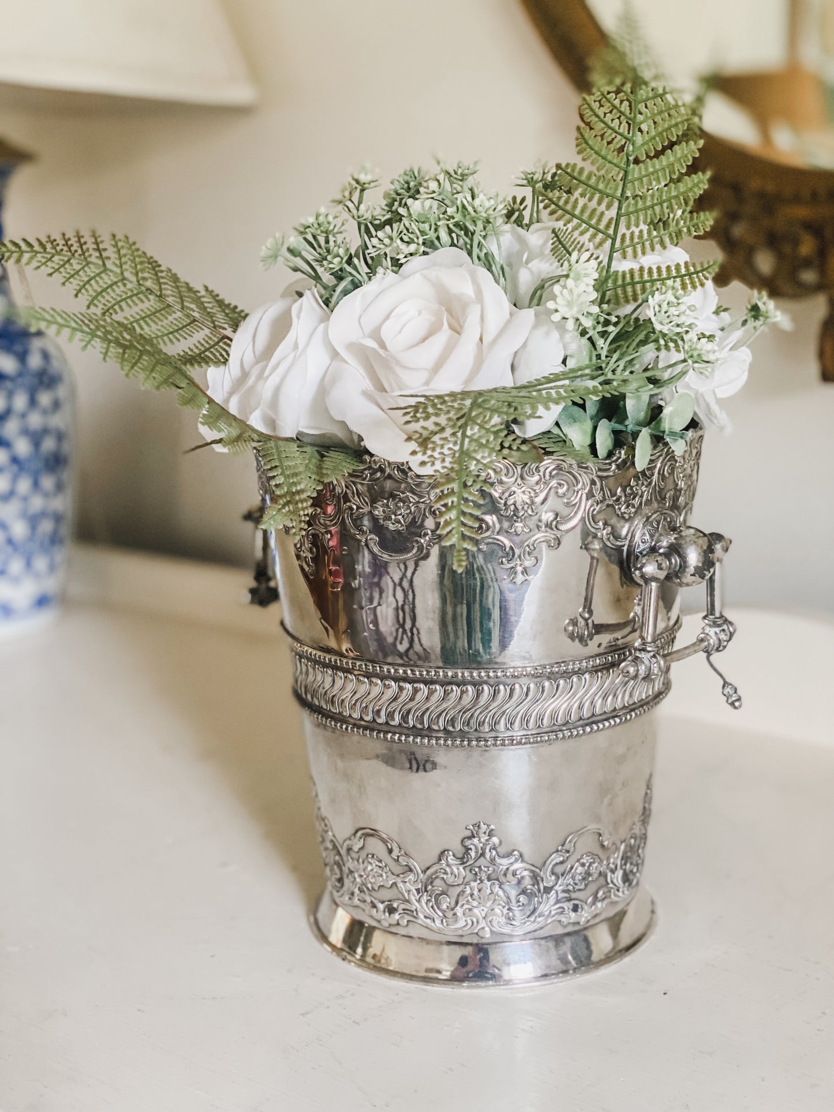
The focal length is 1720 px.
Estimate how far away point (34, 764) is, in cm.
103.1
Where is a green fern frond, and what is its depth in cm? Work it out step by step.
Location: (629, 182)
Endpoints: (623, 303), (632, 29)
Apparent span = sqrt((632 - 623)**2 + (303 - 29)**2) = 274 px
Real span ~ 11.3 cm
Depth = focal length * real span / apparent span = 1720 * 11.3 / 274 = 70.9 cm
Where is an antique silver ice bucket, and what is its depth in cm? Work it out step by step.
Location: (492, 711)
Endpoints: (442, 982), (536, 466)
Apparent span = sqrt((536 - 442)**2 + (982 - 466)**2) = 524 px
Real span ~ 23.0 cm
Depth = focal length * real span / apparent span = 1720 * 23.0 / 524 = 75.5 cm
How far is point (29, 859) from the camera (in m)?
0.902
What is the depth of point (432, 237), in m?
0.720
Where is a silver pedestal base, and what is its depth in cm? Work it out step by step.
Location: (485, 954)
Endpoints: (328, 947), (645, 938)
Apparent span = sqrt((645 - 328)**2 + (947 - 938)**2) = 317 px
Real span ~ 14.5 cm
Depth = focal length * real span / apparent span = 1720 * 14.5 / 317 = 78.7 cm
